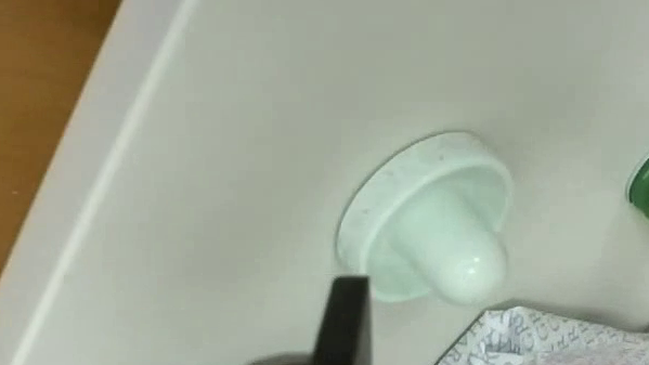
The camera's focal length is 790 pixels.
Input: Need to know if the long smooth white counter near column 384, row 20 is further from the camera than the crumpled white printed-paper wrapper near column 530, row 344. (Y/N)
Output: N.
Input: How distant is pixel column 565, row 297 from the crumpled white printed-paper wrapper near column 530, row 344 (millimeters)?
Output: I'd say 86 mm.
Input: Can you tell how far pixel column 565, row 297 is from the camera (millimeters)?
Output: Around 622 mm.
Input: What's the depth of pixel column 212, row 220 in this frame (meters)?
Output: It's roughly 0.355 m from the lens.
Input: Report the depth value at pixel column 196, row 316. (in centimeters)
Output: Depth: 39.2 cm.
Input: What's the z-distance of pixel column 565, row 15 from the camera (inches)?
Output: It's roughly 15.4 in from the lens.
